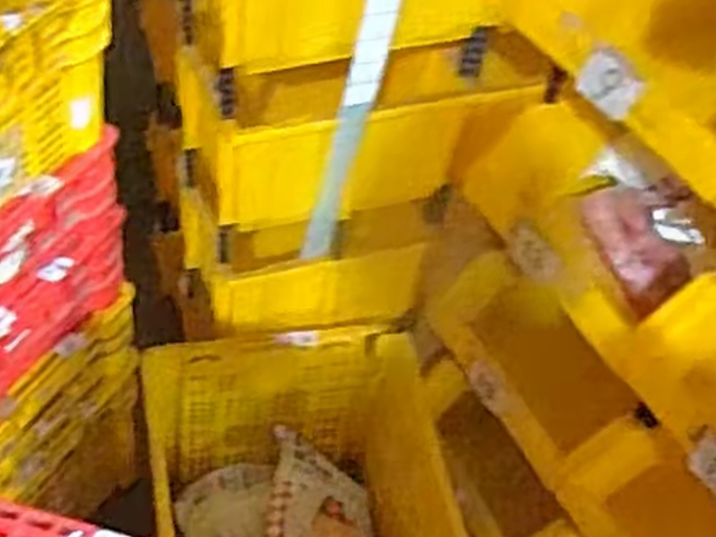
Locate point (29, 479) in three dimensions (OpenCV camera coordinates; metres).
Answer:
(-0.452, 0.291, 1.226)

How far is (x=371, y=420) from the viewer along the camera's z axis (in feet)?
5.096

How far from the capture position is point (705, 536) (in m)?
1.311

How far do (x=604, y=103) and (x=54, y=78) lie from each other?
571 millimetres

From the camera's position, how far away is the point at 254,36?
1164mm

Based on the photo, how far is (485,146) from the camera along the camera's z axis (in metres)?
1.414

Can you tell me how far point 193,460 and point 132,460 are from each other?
10.0 cm

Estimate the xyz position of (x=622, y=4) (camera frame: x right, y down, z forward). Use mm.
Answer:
(288, -298, 1203)

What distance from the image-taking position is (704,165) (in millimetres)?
974

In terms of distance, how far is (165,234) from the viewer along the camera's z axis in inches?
71.89

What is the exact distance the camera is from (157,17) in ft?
4.895

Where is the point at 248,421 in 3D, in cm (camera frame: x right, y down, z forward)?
(-17.7, 24.3, 148.1)

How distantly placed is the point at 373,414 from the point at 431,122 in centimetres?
47.2

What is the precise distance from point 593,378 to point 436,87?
1.494 ft

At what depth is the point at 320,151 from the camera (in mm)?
1293

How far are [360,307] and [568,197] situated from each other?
0.446 meters

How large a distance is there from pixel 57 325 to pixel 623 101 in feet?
2.234

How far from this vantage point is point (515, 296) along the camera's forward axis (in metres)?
1.404
